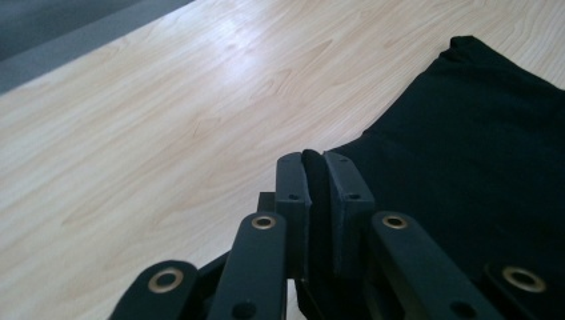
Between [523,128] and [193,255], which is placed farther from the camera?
[523,128]

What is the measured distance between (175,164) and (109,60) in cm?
17.1

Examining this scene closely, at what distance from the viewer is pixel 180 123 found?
0.924ft

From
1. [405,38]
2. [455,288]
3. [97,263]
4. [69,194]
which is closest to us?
[455,288]

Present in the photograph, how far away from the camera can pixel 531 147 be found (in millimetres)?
262

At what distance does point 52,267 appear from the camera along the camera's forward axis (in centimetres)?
21.2

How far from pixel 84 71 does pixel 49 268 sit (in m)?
0.214

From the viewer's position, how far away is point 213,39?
1.143 ft

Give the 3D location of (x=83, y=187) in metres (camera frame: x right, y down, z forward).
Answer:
(-0.171, 0.023, 0.245)

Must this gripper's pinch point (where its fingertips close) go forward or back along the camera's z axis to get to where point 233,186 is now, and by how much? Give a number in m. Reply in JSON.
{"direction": "forward", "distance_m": 0.133}

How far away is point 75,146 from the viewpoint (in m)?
0.267

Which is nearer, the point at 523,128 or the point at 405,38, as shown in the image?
the point at 523,128

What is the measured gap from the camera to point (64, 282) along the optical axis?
20.6cm

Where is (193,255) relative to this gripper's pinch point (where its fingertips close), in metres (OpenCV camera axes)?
(-0.076, 0.064, 0.103)

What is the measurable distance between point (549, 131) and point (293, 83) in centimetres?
24.8

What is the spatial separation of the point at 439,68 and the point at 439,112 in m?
0.061

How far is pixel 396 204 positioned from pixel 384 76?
152 millimetres

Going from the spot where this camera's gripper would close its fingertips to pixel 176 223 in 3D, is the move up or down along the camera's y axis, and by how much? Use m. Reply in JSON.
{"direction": "down", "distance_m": 0.043}

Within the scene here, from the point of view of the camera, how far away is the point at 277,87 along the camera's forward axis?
0.307m

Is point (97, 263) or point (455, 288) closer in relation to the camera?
point (455, 288)

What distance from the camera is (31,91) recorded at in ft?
0.994

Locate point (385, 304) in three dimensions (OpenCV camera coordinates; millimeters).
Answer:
(23, 33, 65)

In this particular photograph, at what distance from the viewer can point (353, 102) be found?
297 millimetres

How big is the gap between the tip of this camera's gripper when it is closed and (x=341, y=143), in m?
0.163

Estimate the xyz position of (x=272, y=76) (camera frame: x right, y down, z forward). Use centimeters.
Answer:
(-1.1, -9.1, 31.6)

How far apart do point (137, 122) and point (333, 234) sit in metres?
0.257

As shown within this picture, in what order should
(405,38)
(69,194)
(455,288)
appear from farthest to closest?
1. (405,38)
2. (69,194)
3. (455,288)
